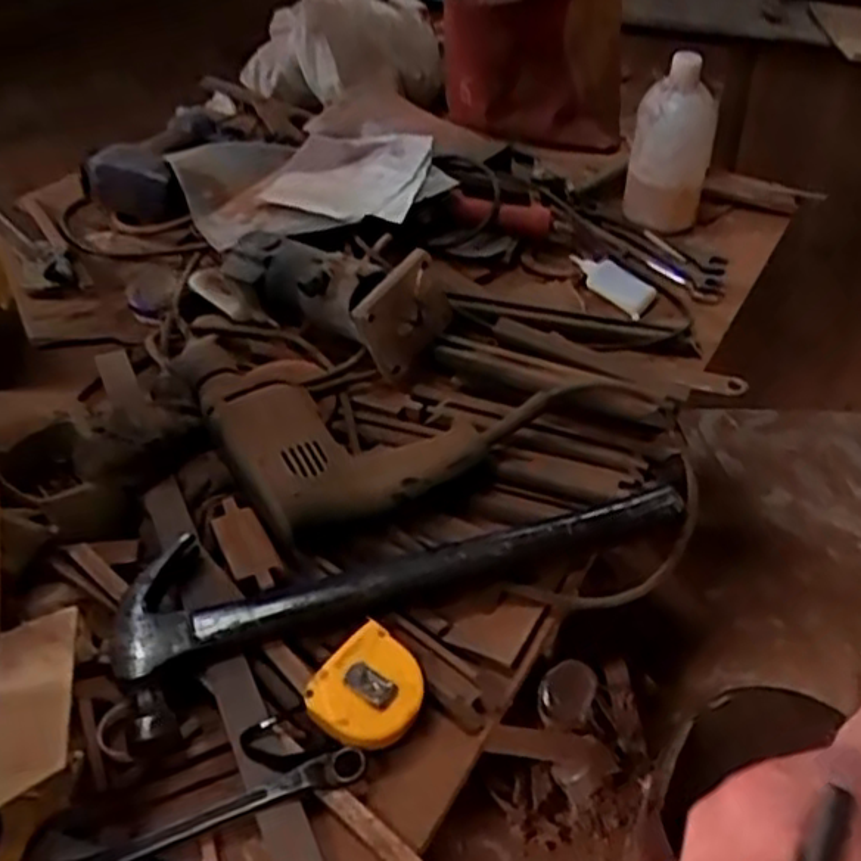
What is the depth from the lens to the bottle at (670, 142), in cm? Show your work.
Opposite edges: (688, 50), (657, 231)
Physical size across the line of sight: about 22.7 cm
Apparent size = sqrt((688 - 657)^2 + (231 - 50)^2) = 184 px
Focal length: about 870 px
Depth = focal length * physical size / apparent size = 870 * 22.7 / 184 = 107.3 cm
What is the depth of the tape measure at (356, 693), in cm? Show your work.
Opposite edges: (407, 649), (327, 734)
Physical size across the line of sight: about 7.5 cm
Apparent size = sqrt((407 - 327)^2 + (734 - 649)^2) = 117 px
Depth = focal length * physical size / apparent size = 870 * 7.5 / 117 = 55.8 cm
